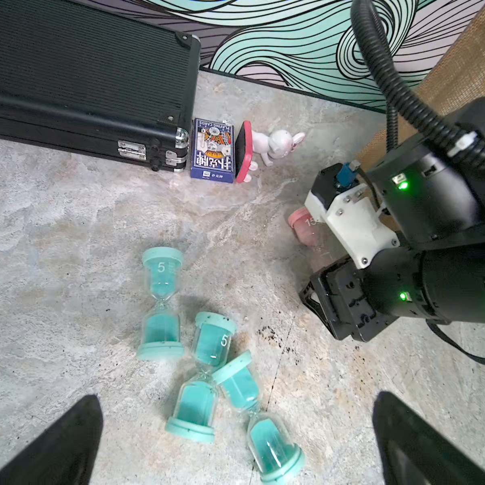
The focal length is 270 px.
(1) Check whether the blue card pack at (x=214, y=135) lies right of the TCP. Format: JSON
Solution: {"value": false}
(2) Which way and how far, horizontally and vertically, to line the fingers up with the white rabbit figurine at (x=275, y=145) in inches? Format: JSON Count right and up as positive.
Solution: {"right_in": 2.2, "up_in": 1.3}
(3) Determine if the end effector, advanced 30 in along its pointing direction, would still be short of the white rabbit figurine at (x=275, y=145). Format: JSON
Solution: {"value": false}
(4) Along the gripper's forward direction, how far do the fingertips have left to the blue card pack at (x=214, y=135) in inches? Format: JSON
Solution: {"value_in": 13.8}
